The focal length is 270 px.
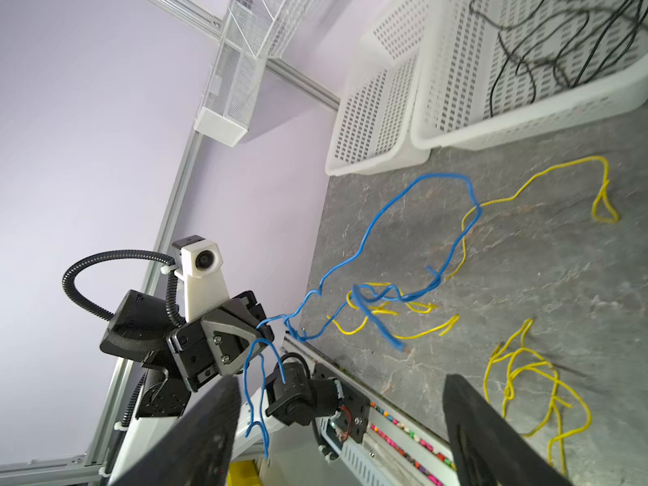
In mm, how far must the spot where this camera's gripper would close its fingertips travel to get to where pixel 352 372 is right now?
498

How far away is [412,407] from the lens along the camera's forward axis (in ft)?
1.369

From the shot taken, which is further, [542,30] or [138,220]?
[138,220]

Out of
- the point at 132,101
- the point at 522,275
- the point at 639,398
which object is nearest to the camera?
the point at 639,398

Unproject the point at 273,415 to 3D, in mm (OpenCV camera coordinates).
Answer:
(-85, 275, 481)

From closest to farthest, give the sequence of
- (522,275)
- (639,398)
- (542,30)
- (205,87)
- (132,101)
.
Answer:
(639,398)
(522,275)
(542,30)
(132,101)
(205,87)

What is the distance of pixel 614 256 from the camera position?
0.827 ft

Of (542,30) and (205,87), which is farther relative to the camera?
(205,87)

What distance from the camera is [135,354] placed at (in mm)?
355

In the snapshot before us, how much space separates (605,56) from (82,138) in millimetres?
925

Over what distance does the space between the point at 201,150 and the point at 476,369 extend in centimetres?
76.3

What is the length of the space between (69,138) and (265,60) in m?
0.461

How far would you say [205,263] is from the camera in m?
0.308

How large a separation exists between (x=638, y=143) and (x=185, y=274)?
19.12 inches

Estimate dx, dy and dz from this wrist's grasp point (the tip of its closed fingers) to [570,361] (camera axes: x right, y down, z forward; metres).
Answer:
(0.247, 0.066, 0.170)

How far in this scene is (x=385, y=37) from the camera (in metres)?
0.613

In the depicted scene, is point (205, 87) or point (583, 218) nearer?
point (583, 218)

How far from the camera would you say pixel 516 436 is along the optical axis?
0.069m

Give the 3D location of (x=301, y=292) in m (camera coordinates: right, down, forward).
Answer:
(-0.067, 0.146, 0.884)

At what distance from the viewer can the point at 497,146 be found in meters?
0.385

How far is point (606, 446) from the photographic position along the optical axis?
233 millimetres

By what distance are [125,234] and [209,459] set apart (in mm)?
742

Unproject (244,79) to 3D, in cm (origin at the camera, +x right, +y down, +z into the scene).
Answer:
(-18.4, -35.7, 63.6)

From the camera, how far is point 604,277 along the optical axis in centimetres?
25.6

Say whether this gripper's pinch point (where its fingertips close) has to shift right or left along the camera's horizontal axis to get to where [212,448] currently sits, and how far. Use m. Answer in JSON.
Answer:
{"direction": "left", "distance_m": 0.032}

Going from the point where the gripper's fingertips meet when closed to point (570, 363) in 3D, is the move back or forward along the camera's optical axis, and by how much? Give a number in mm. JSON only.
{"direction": "forward", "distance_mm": 170}

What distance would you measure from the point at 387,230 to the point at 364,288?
127 mm
